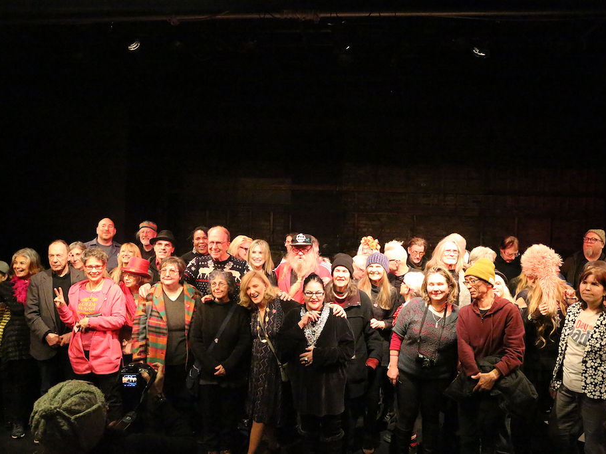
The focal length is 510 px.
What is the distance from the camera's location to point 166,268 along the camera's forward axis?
4226 mm

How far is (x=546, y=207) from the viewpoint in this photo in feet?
26.5

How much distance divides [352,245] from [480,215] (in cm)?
210

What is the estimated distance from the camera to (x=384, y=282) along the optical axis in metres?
4.57

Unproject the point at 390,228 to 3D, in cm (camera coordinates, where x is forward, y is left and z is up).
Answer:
(836, -144, -2)

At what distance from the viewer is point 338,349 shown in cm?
384

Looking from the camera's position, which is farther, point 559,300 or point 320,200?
point 320,200

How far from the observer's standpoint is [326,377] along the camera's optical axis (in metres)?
3.86

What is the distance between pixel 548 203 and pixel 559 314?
4314 mm

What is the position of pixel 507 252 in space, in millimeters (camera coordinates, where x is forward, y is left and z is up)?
(6363, -2543, -315)

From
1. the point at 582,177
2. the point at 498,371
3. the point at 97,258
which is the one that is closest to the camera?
the point at 498,371

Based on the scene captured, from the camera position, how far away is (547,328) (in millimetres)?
4255

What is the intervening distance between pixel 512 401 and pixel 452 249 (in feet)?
5.09

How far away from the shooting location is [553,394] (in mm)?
4313

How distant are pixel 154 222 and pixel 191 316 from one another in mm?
4510

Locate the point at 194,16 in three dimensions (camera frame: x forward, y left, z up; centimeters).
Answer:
(511, 108, 210)

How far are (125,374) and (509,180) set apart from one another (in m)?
6.47

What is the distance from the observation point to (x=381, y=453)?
4216 millimetres

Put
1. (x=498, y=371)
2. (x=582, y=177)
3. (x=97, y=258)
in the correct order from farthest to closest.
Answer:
(x=582, y=177) → (x=97, y=258) → (x=498, y=371)

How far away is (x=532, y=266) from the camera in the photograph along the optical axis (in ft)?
14.7

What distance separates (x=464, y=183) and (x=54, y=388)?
6.63 m

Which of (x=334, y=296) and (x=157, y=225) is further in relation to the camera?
(x=157, y=225)
